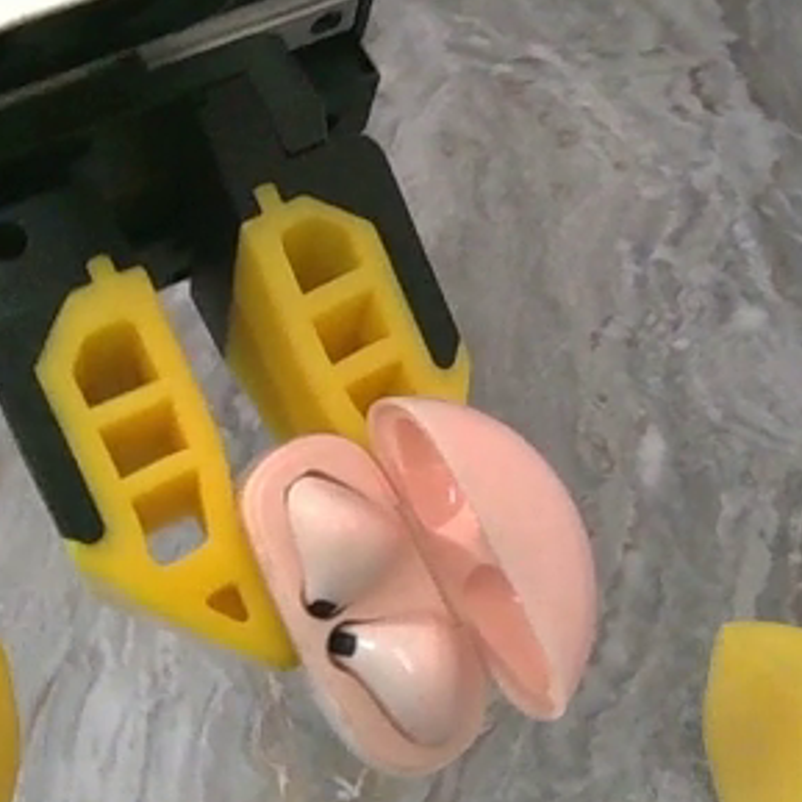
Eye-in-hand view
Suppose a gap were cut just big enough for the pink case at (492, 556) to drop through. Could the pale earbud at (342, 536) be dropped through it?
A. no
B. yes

B

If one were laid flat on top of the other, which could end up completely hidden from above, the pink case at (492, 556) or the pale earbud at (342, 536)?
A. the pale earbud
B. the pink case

A

